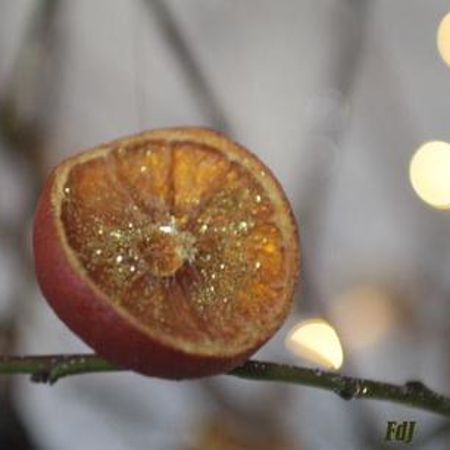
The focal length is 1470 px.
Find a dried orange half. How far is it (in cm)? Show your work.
Location: (166, 252)
Edge pixels: (37, 208), (290, 293)
Size in the image = √((290 − 37)² + (293 − 208)²) = 267 px
True size ≈ 6.2 cm
Distance = focal length × true size ÷ size in the image = 1470 × 6.2 ÷ 267 = 34.1 cm
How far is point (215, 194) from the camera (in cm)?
35.4
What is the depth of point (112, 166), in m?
0.352
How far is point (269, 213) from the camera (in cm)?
34.1
